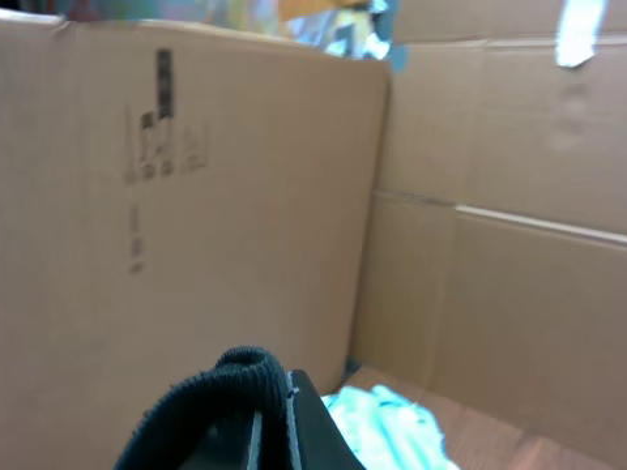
Length of the straight line joining the point at <246, 294> and the point at <81, 337>?
1. 16.3 inches
2. 10.4 inches
Answer: 2
Length of the straight line joining the point at <11, 282> and the point at <401, 324>?
1. 7.6 inches
2. 70.5 inches
3. 15.9 inches
4. 33.5 inches
Answer: 4
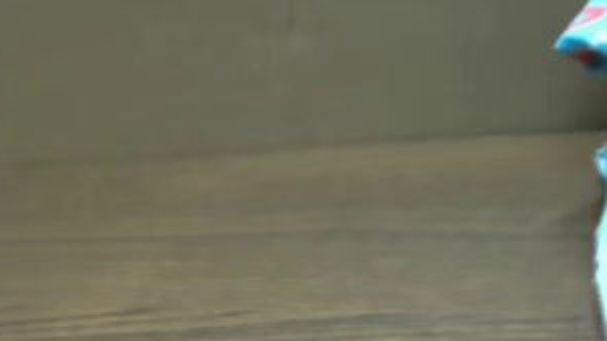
Length of the straight line joining the point at <409, 209> and the point at <221, 37>?
1. 5.4 inches
2. 9.3 inches
Answer: 2
Length of the straight line joining the point at <548, 105> and the point at <258, 162>?
1. 10.5 inches
2. 4.9 inches
Answer: 1
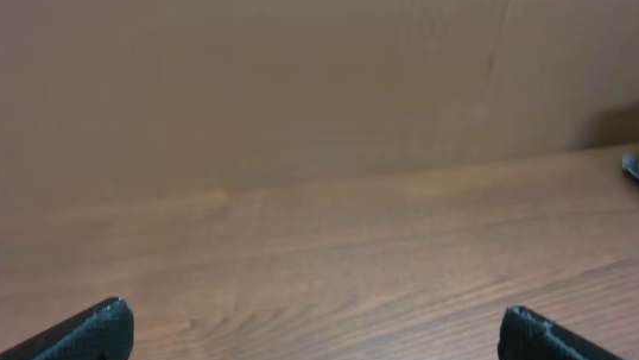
Length of the straight line joining the point at <481, 73> and the point at <428, 58>?
1. 2.1 inches
2. 3.7 inches
3. 6.5 inches
4. 11.3 inches
Answer: 2
Length of the straight line joining the point at <511, 152> and the point at <552, 114>?
1. 2.0 inches
2. 3.5 inches
3. 6.2 inches
Answer: 2
